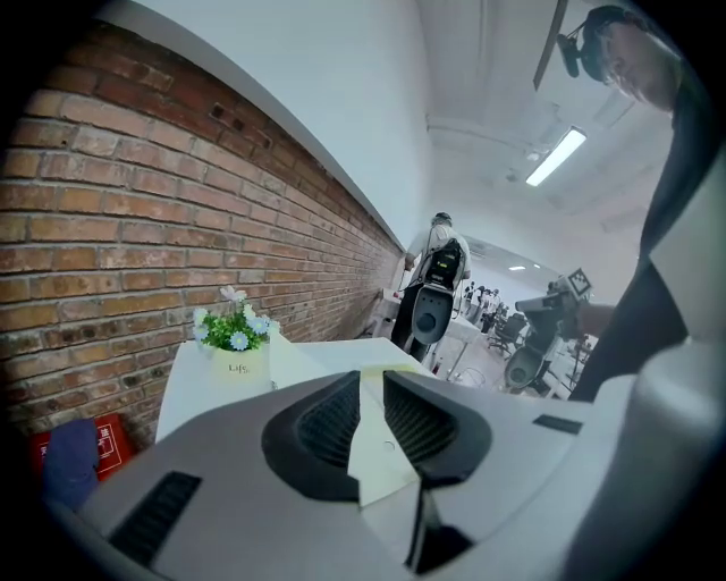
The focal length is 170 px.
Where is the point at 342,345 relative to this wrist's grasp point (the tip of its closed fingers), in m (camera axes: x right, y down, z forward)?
(-0.098, 0.164, 0.528)

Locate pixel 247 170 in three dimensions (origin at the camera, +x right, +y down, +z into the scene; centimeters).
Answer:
(-36.4, -36.9, 40.4)

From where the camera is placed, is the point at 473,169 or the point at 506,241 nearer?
the point at 473,169

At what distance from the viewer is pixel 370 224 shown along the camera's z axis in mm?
1411

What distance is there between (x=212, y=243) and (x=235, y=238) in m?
0.078

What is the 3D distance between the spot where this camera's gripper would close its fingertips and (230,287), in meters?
0.409

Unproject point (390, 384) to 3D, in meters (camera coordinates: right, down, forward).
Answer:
(0.016, 0.059, 0.097)

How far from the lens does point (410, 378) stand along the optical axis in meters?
0.095

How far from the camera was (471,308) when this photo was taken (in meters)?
4.728

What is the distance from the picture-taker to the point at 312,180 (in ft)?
2.185

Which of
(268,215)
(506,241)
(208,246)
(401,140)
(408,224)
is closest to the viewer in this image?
(208,246)

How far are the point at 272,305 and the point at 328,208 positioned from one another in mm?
566

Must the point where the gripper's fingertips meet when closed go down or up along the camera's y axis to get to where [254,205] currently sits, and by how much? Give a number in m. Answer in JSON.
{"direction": "up", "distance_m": 0.334}

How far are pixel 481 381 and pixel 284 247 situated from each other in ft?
9.433

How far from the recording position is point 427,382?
86 millimetres

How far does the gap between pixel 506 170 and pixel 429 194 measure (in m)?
1.419

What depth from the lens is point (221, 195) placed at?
0.368m

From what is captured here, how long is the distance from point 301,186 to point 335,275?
64.5 cm

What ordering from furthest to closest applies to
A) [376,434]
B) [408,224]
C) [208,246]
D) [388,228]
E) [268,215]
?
1. [408,224]
2. [388,228]
3. [268,215]
4. [208,246]
5. [376,434]

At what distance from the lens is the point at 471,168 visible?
2263 millimetres

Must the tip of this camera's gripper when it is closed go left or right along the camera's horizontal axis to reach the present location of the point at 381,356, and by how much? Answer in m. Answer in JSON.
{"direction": "right", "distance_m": 0.057}

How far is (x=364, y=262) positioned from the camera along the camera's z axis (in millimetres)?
1609

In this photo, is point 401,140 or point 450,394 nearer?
point 450,394

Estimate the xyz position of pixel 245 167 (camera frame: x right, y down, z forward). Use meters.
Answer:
(-0.366, -0.374, 0.392)

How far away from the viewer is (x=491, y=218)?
2638 mm

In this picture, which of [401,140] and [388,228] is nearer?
[401,140]

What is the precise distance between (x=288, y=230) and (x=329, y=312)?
0.751m
